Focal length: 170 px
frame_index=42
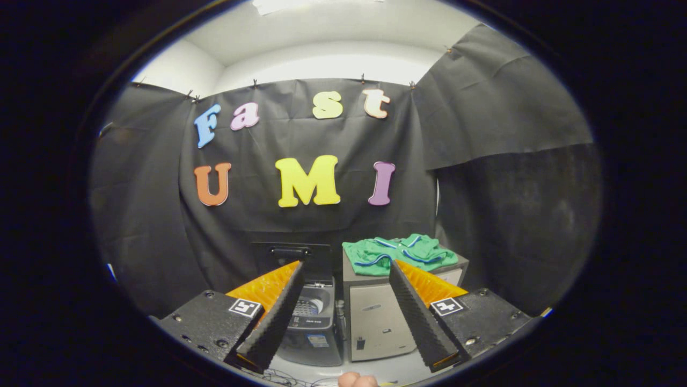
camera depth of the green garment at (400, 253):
0.522 m
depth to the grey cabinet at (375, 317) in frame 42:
0.424 m
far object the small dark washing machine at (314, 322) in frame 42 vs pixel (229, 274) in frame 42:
Pixel (229, 274) in frame 42
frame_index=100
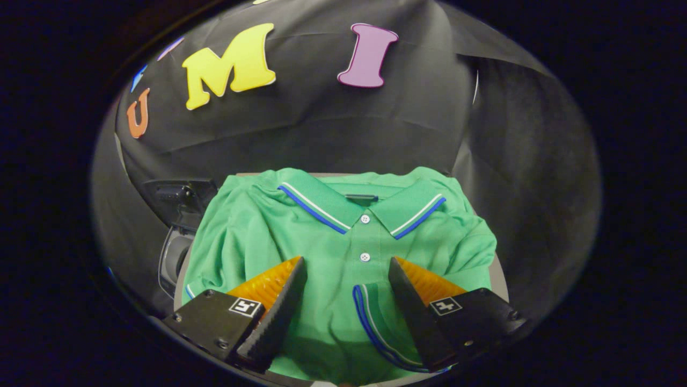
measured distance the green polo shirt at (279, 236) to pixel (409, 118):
0.537 m
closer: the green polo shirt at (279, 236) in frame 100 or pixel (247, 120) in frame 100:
The green polo shirt at (279, 236) in frame 100
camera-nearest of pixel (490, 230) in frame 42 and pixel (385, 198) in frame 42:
Pixel (490, 230) in frame 42
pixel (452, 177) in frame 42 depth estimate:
0.861 m
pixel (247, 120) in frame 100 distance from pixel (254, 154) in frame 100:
0.159 m
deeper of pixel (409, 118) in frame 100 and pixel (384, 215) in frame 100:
Pixel (409, 118) in frame 100
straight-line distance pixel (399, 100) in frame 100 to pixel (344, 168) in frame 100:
0.350 m
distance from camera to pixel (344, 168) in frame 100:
0.652 m
